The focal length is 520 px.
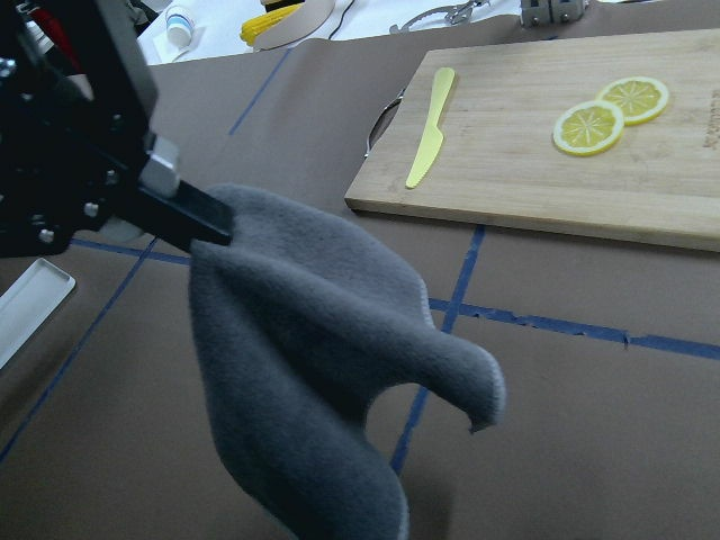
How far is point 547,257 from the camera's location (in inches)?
16.27

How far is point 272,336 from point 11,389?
51.0cm

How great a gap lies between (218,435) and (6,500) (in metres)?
0.405

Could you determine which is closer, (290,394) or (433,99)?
(290,394)

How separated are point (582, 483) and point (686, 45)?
0.401 m

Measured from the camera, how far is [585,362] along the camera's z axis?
354 millimetres

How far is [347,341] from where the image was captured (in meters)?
0.210

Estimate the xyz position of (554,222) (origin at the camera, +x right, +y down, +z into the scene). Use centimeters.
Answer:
(15.3, -3.7, 41.5)

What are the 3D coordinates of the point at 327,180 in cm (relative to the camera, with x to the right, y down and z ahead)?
(-3.7, -9.7, 57.6)

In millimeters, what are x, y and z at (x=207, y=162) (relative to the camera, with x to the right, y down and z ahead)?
(-206, -142, 698)

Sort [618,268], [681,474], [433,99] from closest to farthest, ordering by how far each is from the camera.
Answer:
[681,474]
[618,268]
[433,99]

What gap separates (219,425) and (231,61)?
778 millimetres

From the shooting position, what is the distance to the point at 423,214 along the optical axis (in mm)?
482

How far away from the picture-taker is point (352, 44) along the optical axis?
0.736 m

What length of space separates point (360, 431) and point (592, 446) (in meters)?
0.182

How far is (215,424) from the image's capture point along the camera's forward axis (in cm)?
21.9

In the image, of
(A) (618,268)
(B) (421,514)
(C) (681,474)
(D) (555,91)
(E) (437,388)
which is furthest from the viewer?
(D) (555,91)

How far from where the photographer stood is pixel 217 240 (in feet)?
0.715

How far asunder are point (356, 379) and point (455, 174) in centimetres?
31.1

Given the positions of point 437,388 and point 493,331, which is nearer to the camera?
point 437,388

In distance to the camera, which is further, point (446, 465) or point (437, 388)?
point (446, 465)

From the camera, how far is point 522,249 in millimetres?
426

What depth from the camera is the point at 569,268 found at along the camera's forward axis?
39.9 cm
